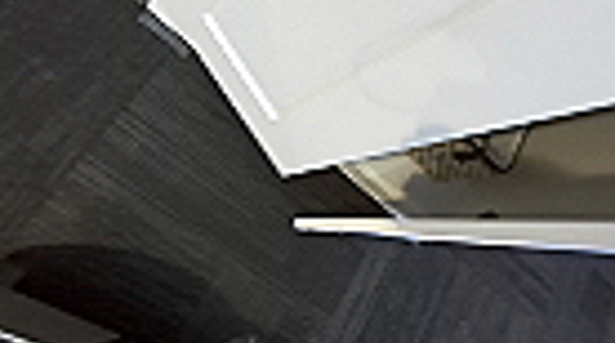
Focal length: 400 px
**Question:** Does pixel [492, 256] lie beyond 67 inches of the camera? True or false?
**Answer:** false

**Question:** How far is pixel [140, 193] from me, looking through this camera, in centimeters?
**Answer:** around 70.6 centimeters

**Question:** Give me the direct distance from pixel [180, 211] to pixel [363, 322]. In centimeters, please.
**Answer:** around 47.7 centimeters

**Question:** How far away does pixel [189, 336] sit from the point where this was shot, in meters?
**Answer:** around 0.718 meters

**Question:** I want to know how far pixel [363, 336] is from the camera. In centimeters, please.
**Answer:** around 88.8 centimeters

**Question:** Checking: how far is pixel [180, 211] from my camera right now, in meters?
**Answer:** around 0.735 meters

